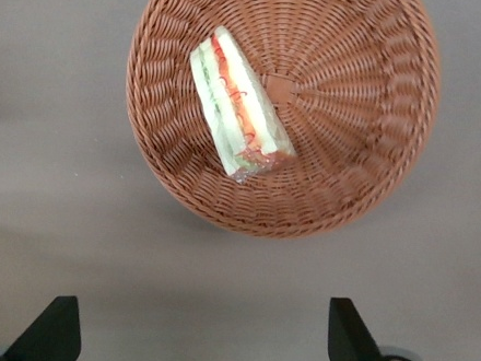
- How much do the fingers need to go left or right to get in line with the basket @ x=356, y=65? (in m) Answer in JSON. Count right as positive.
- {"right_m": 0.131}
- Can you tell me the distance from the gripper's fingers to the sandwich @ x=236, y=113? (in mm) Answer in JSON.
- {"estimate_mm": 216}
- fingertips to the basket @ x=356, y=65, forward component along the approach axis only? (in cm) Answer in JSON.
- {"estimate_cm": 28.1}
